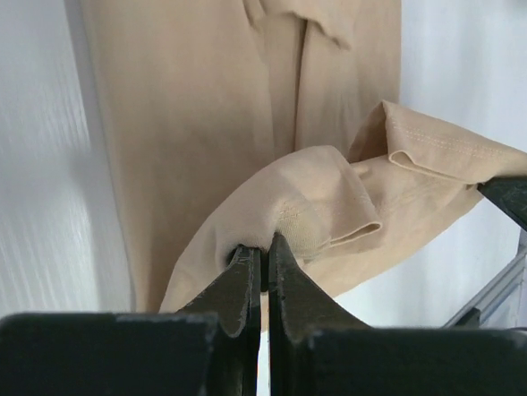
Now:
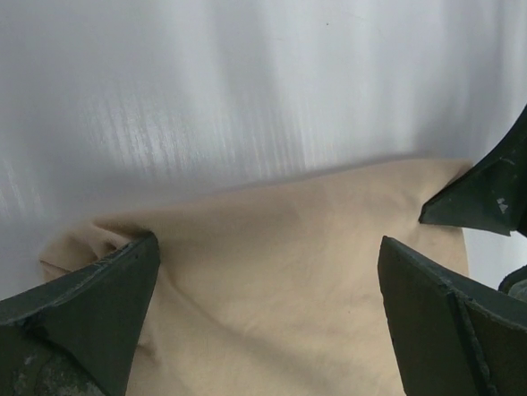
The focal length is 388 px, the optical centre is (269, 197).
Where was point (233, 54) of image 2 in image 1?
out of view
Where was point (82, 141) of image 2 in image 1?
out of view
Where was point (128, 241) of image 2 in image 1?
on the gripper
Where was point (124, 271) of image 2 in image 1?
on the gripper
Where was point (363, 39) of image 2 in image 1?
out of view
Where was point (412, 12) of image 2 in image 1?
out of view
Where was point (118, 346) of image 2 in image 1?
on the gripper
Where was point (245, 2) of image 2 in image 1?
out of view
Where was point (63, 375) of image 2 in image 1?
on the gripper
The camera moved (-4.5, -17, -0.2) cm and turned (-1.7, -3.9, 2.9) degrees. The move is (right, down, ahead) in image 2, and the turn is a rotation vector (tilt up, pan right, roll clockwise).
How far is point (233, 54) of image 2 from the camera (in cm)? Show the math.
Match in image 1: out of view, so can't triangulate
Depth ≈ 15.8 cm
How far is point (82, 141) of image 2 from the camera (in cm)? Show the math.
Match in image 1: out of view, so can't triangulate
Depth ≈ 13.0 cm
